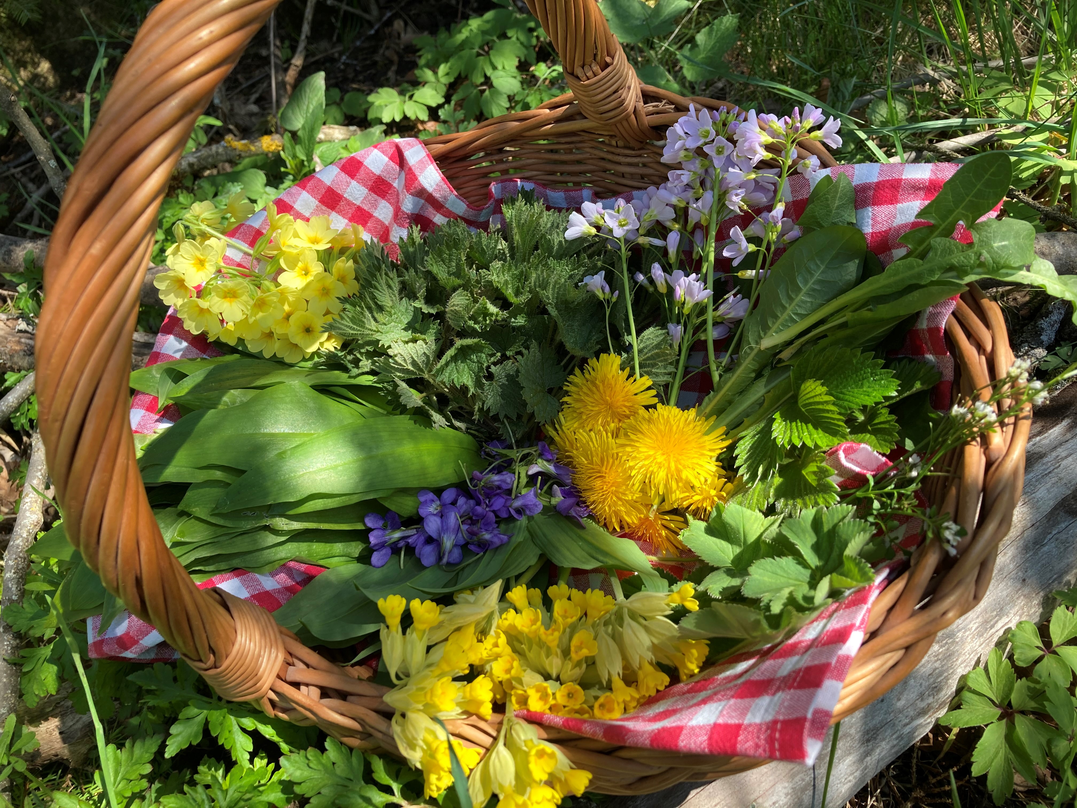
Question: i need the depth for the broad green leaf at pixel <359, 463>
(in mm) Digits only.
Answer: 346

